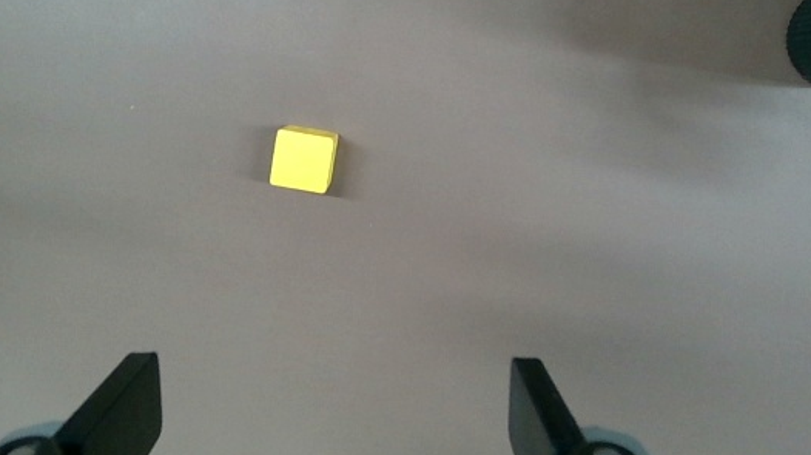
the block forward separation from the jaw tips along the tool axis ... 355 millimetres
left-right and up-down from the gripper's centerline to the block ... 51 millimetres left / 14 millimetres up
